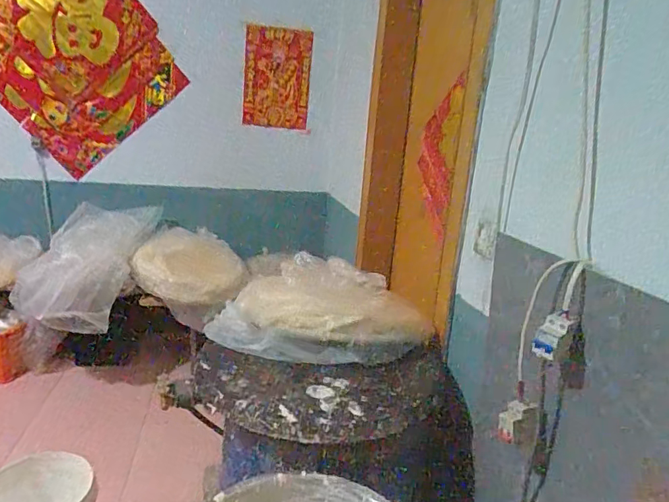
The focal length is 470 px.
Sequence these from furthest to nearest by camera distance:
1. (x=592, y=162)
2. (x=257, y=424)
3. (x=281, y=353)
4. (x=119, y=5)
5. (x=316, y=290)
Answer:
(x=119, y=5) > (x=316, y=290) > (x=281, y=353) > (x=257, y=424) > (x=592, y=162)

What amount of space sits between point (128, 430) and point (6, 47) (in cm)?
198.4

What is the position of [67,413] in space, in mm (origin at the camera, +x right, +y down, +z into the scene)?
(-1354, 826, 2334)

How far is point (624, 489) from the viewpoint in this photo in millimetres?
802

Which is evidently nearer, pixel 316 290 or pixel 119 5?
pixel 316 290

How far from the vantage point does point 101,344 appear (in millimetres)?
2342

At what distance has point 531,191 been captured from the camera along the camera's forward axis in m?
1.112

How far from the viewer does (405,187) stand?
147.1cm

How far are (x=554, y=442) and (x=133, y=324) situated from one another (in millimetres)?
2029

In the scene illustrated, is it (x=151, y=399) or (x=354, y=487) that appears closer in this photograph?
(x=354, y=487)

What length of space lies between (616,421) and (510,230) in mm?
490

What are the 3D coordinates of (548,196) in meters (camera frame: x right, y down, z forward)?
(0.472, -0.121, 1.080)

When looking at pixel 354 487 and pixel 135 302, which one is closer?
pixel 354 487

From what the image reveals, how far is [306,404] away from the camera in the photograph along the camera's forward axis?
1.043 metres

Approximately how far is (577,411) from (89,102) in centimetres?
253.7

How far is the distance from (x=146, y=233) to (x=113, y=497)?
1.299 meters

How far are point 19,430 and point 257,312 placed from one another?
1.752 metres

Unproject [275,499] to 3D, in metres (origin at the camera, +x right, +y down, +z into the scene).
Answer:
(-0.120, 0.501, 0.952)

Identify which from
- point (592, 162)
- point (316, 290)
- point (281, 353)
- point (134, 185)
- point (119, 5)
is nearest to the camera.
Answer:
point (592, 162)

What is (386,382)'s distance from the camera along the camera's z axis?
3.783ft

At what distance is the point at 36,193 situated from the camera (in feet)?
7.974

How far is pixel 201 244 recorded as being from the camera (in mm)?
2471

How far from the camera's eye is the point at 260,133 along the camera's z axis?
2225mm
